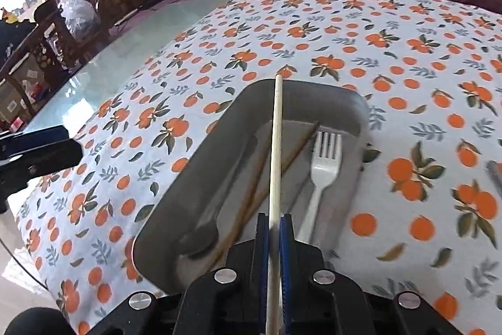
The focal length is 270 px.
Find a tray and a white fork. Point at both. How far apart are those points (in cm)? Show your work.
Tray: pixel (196, 167), depth ≈ 22.2 cm
White fork: pixel (322, 176), depth ≈ 23.6 cm
Difference across the image ≈ 10.7 cm
Depth difference = 23.6 − 22.2 = 1.4 cm
Distance = √(difference across the image² + depth difference²) = √(10.7² + 1.4²) = 10.8 cm
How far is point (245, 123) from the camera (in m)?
0.273
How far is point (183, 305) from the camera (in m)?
0.065
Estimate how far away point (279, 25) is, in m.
0.474
